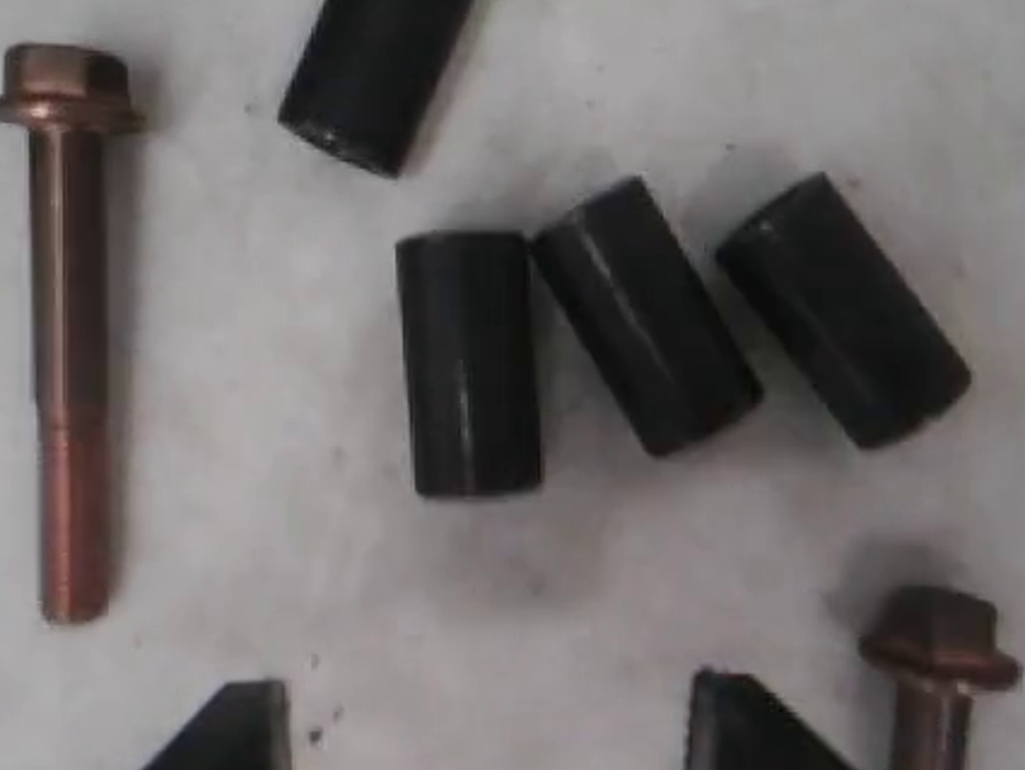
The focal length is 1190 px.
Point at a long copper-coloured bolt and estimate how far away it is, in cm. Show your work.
Position in the image: (66, 92)
Endpoints: (54, 46), (110, 525)
Size in pixels = sqrt((110 - 54)^2 + (525 - 46)^2) = 482 px
Actual size ≈ 6.6 cm
Depth = focal length * actual size / size in pixels = 1190 * 6.6 / 482 = 16.3 cm
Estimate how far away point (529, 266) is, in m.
0.169
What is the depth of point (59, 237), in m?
0.164
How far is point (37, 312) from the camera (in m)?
0.165
